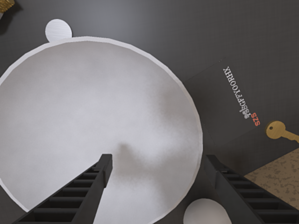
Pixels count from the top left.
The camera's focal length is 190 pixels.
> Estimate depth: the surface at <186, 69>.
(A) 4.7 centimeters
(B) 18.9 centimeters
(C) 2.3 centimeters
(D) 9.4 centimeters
(B)
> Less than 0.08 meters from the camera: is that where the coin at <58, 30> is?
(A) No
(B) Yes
(A)
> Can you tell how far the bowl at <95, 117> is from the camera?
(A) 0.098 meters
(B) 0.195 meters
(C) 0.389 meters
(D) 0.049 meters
(B)
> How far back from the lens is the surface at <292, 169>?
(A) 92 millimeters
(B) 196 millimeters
(B)
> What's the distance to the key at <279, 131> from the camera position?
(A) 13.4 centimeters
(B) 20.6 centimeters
(B)
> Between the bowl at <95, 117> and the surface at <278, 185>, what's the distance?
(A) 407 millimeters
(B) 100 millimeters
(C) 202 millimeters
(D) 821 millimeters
(C)
